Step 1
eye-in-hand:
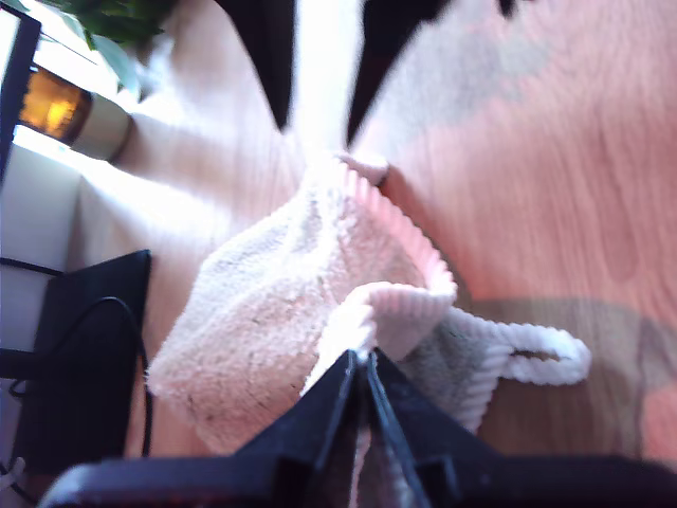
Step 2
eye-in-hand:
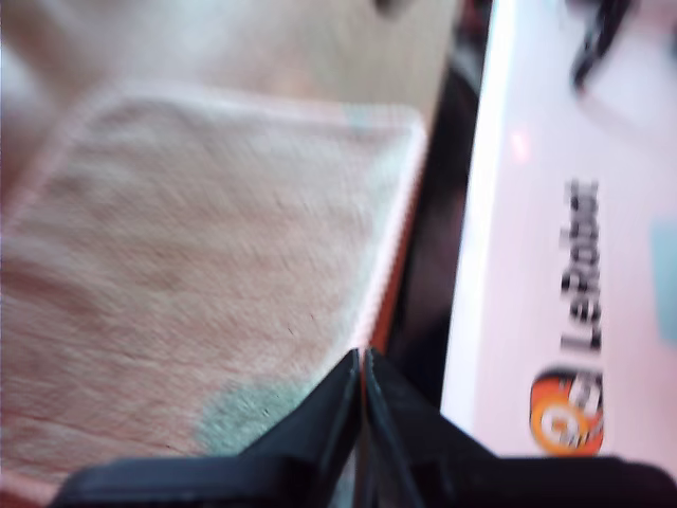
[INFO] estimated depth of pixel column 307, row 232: 12.2 inches.
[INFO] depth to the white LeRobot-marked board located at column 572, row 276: 10.8 inches.
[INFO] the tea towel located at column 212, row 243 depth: 12.2 inches.
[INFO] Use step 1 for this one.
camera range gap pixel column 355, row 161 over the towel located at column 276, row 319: 2.2 inches.
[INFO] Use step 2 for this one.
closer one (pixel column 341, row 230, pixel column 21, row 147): Pixel column 341, row 230.
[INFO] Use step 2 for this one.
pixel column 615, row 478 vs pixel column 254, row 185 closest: Pixel column 615, row 478.
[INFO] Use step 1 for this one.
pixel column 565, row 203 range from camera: 8.4 inches.
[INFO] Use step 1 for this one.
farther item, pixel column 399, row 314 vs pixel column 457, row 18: Pixel column 457, row 18.
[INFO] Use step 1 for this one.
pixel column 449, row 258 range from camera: 9.4 inches.
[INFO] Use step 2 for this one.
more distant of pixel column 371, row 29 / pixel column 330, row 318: Pixel column 371, row 29.
